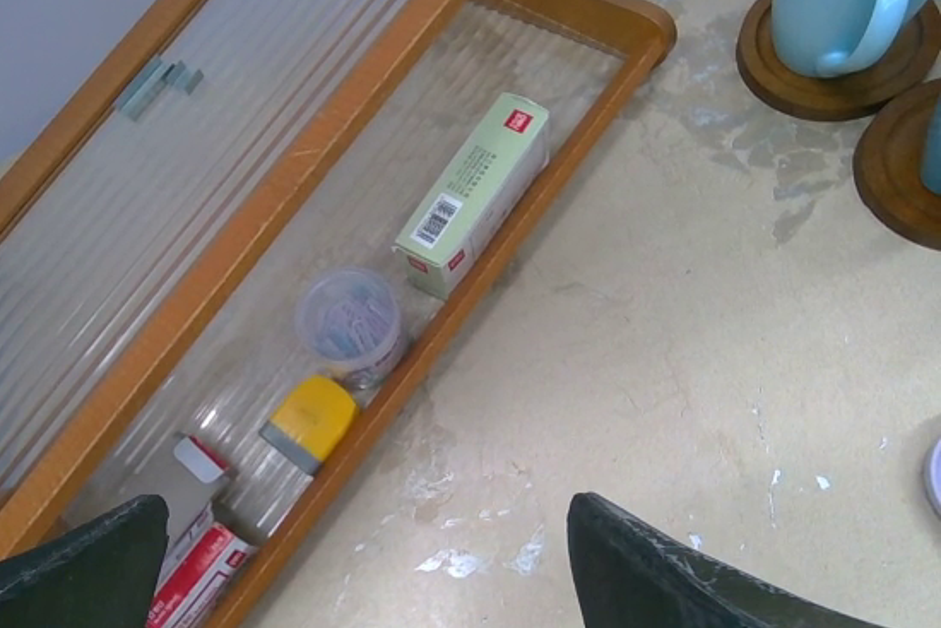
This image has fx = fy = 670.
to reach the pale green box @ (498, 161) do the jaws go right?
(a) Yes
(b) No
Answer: (a) Yes
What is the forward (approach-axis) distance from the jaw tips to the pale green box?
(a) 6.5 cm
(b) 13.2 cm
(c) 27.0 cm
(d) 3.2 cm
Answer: (c) 27.0 cm
